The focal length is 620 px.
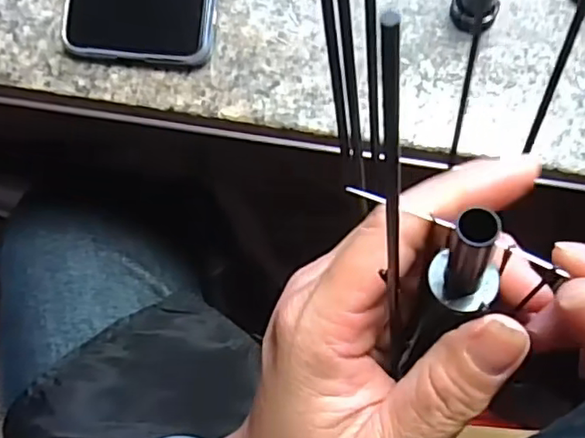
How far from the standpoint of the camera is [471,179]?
159 mm

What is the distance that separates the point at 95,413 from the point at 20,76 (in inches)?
8.98

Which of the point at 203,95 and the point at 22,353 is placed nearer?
the point at 203,95

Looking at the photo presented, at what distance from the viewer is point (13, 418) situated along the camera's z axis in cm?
44.8

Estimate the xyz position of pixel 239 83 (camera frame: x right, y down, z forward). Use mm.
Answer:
(-26, -70, 320)

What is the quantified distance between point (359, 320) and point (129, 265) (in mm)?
320

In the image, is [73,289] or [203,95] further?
[73,289]

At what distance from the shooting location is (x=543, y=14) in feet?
1.024

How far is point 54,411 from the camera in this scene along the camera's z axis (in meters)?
0.436

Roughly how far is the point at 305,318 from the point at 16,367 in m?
0.346

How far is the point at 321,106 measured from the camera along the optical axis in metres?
0.313

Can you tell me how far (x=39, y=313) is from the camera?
0.441 metres

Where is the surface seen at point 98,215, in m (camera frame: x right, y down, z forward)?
(-0.136, -0.004, 0.464)

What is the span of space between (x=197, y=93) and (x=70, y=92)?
0.212 ft

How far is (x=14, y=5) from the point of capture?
1.122ft

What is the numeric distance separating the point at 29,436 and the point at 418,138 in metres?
0.328

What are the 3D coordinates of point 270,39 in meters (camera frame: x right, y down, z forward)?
(-0.011, -0.095, 0.324)

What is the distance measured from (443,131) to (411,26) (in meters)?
0.060

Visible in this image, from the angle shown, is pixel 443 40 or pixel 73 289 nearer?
pixel 443 40

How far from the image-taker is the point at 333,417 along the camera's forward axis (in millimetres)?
171

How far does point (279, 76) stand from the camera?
31.9 cm
